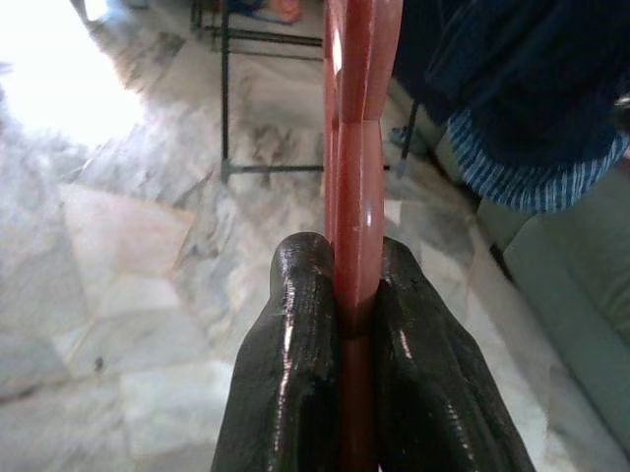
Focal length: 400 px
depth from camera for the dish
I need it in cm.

Not in the image

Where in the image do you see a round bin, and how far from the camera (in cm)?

Not found

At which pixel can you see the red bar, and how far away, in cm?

column 356, row 226, 6.6 centimetres

